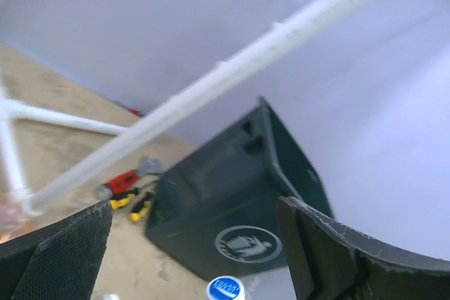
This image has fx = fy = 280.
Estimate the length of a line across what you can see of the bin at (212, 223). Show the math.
Physical span ≈ 41.8 cm
Edge pixels: (175, 258), (305, 156)
Span in pixels = sqrt((305 - 175)^2 + (258 - 156)^2) = 165 px
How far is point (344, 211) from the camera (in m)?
0.813
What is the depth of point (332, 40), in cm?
82.5
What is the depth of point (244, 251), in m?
0.584
